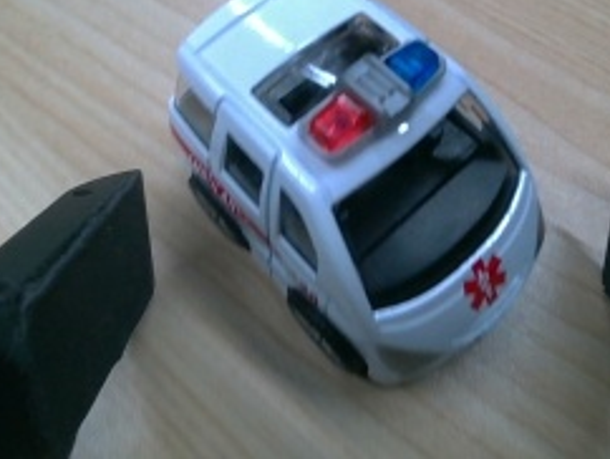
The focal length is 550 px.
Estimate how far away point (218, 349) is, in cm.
9.5
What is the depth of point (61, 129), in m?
0.12
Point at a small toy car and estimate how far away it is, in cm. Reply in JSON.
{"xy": [364, 175], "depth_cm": 6.8}
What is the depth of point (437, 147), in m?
0.08
